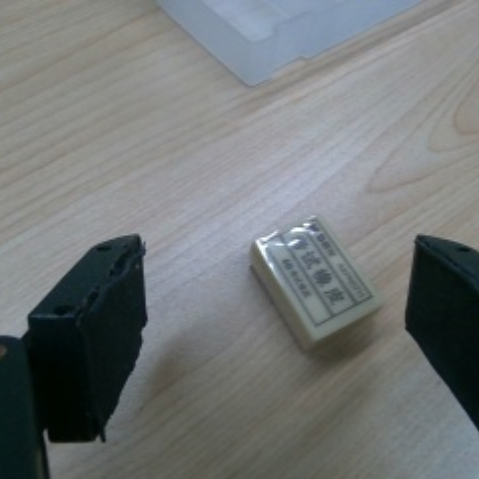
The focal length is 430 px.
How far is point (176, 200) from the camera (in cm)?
14.2
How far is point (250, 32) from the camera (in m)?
0.185
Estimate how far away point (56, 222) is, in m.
0.137
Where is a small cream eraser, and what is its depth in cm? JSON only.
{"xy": [324, 296], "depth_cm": 11.6}
